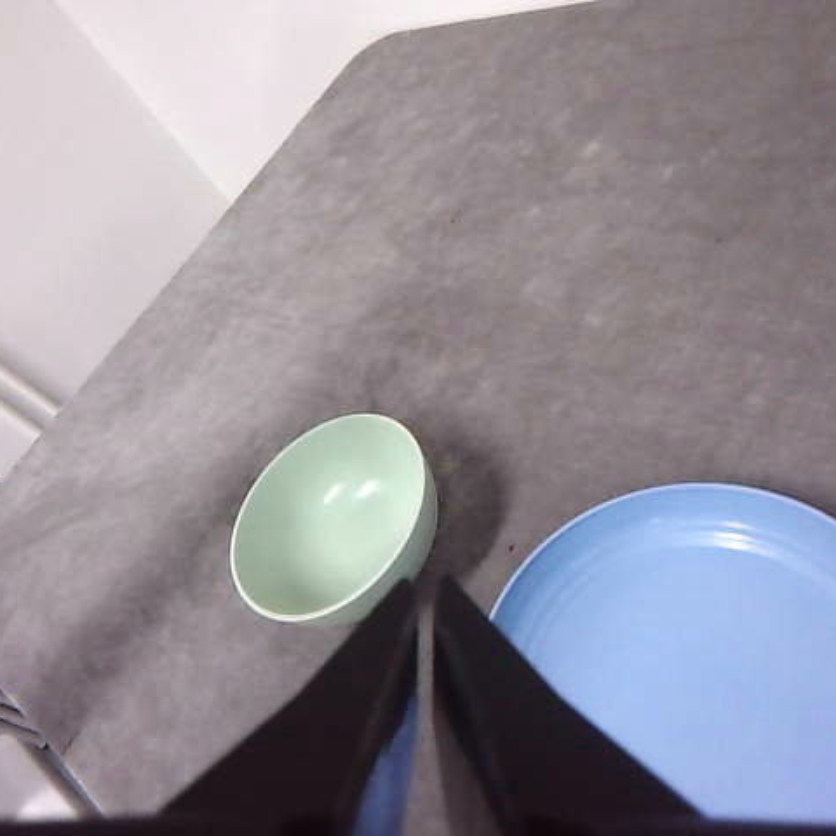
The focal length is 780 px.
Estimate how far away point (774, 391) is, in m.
0.42
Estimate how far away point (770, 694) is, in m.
0.34
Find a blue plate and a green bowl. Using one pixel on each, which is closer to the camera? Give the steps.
Blue plate: at (730, 653), depth ≈ 35.5 cm
Green bowl: at (333, 516), depth ≈ 52.4 cm
Compare the depths: 35.5 < 52.4
Answer: blue plate
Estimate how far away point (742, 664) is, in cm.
35.0
